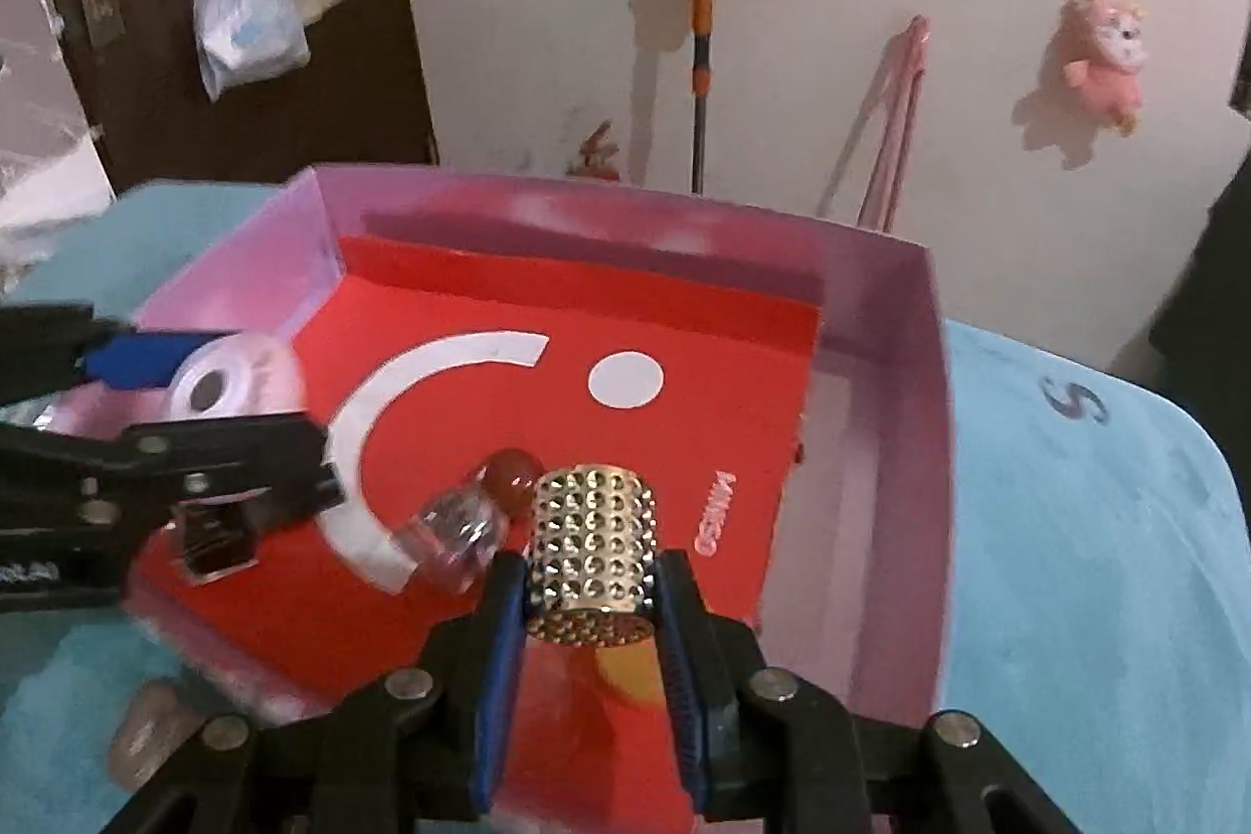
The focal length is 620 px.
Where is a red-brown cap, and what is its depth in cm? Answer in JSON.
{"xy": [512, 478], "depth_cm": 21.2}
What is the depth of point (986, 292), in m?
1.138
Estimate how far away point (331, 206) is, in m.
0.312
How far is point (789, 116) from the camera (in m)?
1.060
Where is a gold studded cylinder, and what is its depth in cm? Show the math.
Location: (596, 548)
Edge pixels: (587, 647), (597, 464)
Apparent span = √((597 − 587)² + (647 − 464)²) = 183 px
Real span ≈ 3.6 cm
Distance from the camera = focal length × real span / apparent span = 620 × 3.6 / 183 = 12.2 cm
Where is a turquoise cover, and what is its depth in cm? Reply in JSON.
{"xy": [1088, 619], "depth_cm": 17.2}
